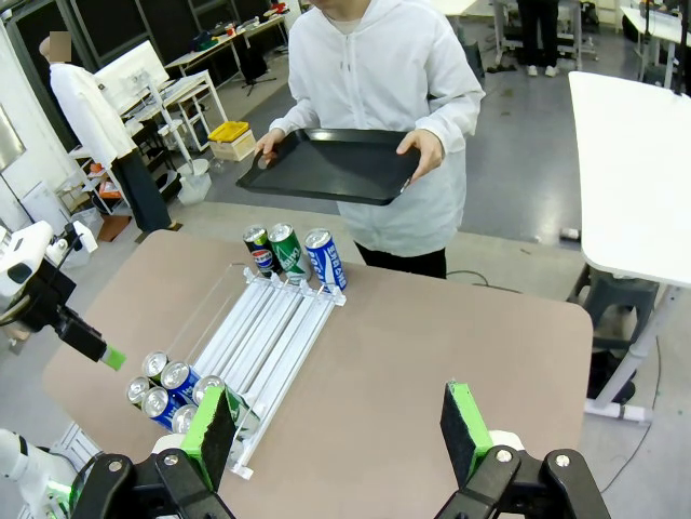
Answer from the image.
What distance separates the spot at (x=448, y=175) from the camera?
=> 85.2 cm
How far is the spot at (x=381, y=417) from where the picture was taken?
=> 58.1 cm
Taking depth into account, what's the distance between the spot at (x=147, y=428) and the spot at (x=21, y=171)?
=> 380.9 cm
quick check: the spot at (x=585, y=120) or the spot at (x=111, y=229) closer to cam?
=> The spot at (x=585, y=120)
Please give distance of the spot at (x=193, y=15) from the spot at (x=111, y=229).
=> 316.5 cm
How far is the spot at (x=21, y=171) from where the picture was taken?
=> 284.4 cm
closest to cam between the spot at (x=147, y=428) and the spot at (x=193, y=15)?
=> The spot at (x=147, y=428)
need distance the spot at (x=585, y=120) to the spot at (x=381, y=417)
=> 106.8 cm
